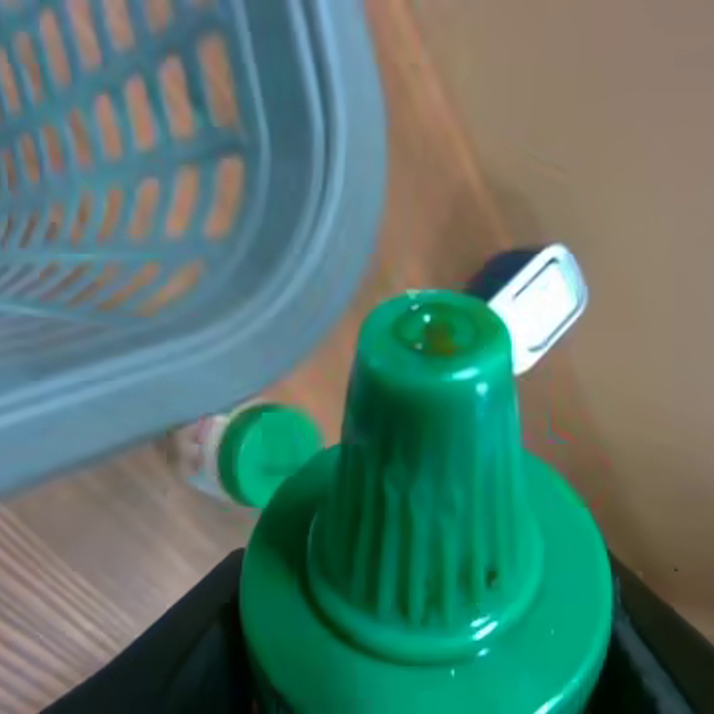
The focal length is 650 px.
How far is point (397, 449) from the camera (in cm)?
6.5
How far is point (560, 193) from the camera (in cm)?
64.1
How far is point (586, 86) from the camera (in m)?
0.551
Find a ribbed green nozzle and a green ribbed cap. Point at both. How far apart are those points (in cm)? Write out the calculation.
Ribbed green nozzle: at (427, 532), depth ≈ 6.7 cm
Green ribbed cap: at (427, 586), depth ≈ 6.8 cm
Offset across the image ≈ 0.6 cm
Depth offset = 6.8 - 6.7 = 0.1 cm
Distance = √(offset across the image² + depth offset²) = √(0.6² + 0.1²) = 0.6 cm
